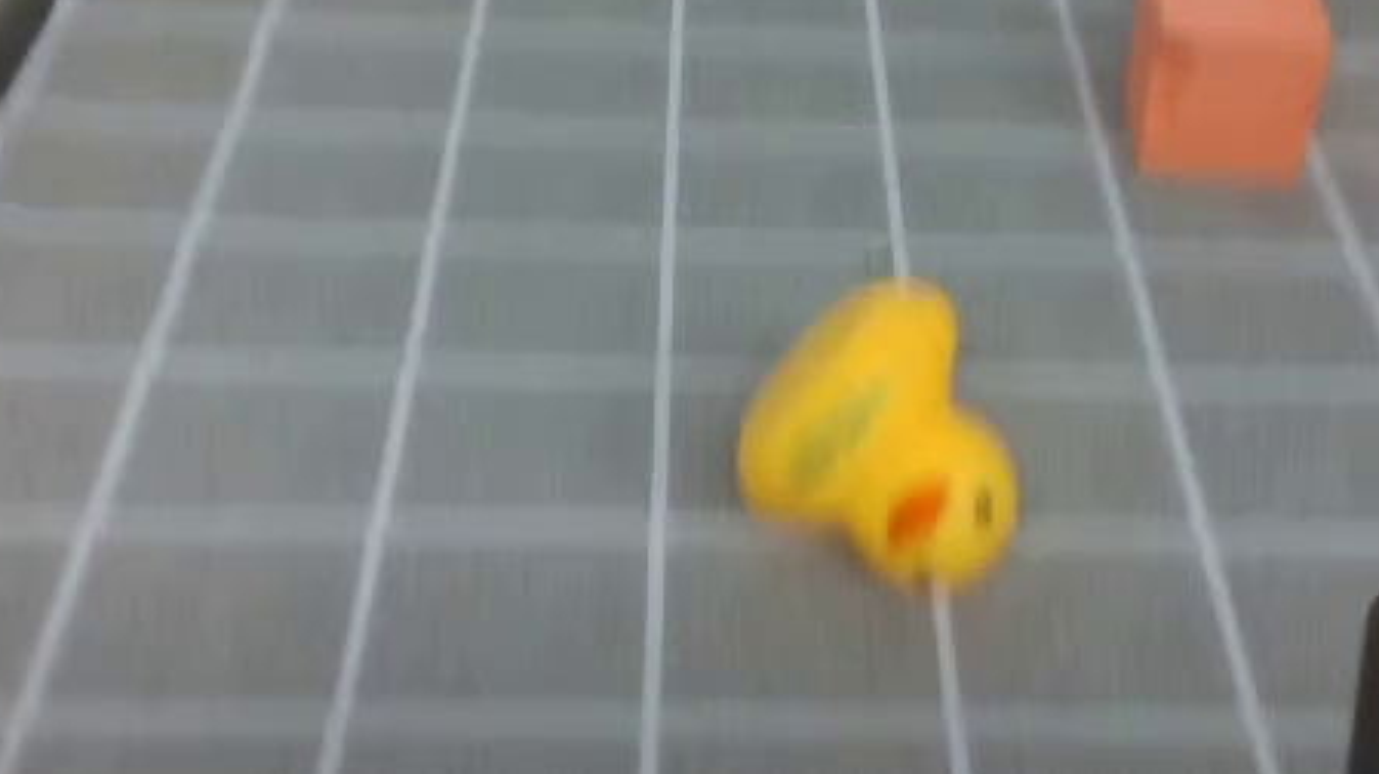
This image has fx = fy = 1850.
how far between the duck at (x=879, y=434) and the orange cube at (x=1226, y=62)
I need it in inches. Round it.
roughly 6 in
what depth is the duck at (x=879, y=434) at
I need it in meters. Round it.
roughly 0.31 m
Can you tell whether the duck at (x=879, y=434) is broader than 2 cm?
yes
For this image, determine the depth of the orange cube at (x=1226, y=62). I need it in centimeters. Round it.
roughly 40 cm
